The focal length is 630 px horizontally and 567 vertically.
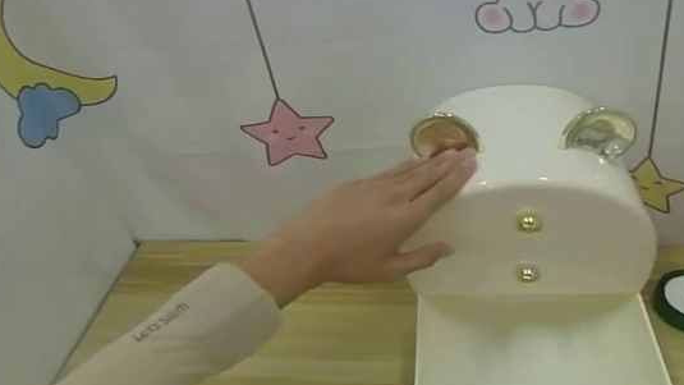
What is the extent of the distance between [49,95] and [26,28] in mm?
87

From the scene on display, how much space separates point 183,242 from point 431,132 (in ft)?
1.46

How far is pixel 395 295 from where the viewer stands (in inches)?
27.70

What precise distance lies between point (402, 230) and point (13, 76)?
1.520ft

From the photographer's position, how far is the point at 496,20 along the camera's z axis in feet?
1.93

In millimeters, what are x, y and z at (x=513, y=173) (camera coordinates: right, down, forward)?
(174, -22, 626)

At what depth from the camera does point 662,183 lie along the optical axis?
2.235 ft

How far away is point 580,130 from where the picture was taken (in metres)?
0.53

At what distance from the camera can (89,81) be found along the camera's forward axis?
715 millimetres

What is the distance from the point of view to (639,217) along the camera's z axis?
544 millimetres

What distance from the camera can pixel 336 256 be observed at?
0.49 metres

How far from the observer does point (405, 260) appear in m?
0.52

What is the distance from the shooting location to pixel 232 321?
44.1 centimetres

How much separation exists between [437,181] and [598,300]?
0.21 meters

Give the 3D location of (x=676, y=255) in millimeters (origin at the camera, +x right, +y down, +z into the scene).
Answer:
(379, 79, 705)

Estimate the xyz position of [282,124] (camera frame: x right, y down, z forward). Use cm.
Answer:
(-6.5, -8.4, 69.5)
